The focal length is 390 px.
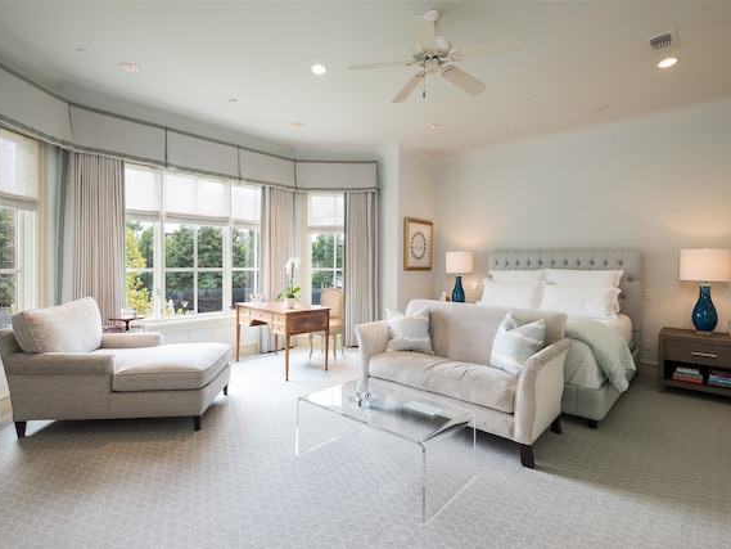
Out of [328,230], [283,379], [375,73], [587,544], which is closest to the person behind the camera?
[587,544]

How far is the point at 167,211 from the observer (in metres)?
4.55

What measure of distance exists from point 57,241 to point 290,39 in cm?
282

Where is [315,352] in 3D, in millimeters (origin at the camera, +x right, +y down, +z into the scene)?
(-660, 1054, 5259)

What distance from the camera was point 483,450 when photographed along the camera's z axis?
2.52 meters

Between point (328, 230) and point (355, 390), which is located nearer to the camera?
point (355, 390)

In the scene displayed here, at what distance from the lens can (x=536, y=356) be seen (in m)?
2.31

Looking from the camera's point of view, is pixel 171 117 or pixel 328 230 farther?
pixel 328 230

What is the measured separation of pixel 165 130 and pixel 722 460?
5.54 m

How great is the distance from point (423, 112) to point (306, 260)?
2610 millimetres

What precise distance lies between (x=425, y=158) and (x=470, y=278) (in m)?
1.86

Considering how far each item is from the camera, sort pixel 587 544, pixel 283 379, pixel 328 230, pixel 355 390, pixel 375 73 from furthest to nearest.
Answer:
pixel 328 230 > pixel 283 379 > pixel 375 73 > pixel 355 390 > pixel 587 544

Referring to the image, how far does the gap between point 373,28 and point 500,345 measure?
2.33 metres

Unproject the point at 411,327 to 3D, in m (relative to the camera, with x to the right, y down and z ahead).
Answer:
(0.39, 0.44, 3.25)

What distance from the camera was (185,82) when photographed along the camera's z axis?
3.59 metres

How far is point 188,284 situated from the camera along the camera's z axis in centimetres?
476

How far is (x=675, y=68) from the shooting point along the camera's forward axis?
3.00 meters

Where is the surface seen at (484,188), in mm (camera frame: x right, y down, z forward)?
(1677, -1199, 5354)

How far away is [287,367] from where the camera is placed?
3.96 meters

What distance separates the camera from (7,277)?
338 centimetres

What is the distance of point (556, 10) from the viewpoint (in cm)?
239

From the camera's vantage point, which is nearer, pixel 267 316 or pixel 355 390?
pixel 355 390

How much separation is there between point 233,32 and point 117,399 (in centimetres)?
268
